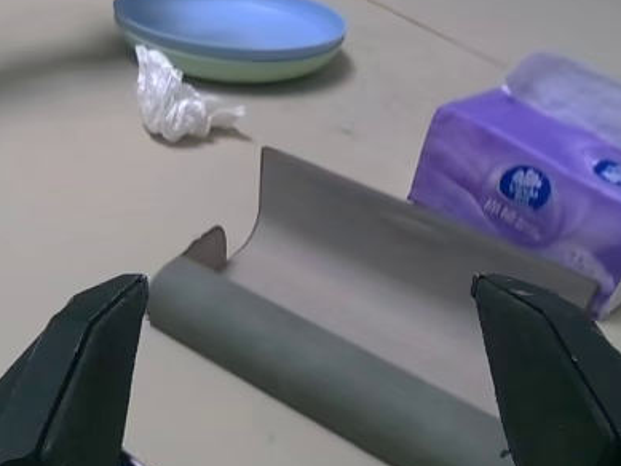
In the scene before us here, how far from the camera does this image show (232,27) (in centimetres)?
55.6

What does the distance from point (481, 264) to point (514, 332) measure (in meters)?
0.163

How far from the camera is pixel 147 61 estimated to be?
0.374m

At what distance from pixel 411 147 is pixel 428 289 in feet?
0.563

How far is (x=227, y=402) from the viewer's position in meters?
0.232

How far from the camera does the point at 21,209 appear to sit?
0.305 m

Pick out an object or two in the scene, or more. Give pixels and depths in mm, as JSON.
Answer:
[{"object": "pale green plate", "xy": [254, 69], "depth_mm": 453}]

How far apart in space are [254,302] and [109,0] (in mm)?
466

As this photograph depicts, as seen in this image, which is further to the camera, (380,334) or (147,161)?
(147,161)

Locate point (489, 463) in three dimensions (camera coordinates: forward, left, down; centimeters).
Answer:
(20.2, -5.6, 7.2)

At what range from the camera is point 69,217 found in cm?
30.6

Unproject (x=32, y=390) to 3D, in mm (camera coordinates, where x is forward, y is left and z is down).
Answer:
(82, 38, 22)

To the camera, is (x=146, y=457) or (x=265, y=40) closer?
(x=146, y=457)

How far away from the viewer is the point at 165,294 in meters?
0.248

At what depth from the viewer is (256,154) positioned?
39.4 cm

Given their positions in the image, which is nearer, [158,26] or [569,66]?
[569,66]

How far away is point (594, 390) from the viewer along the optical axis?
8.8 centimetres

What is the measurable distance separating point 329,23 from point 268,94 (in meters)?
0.120
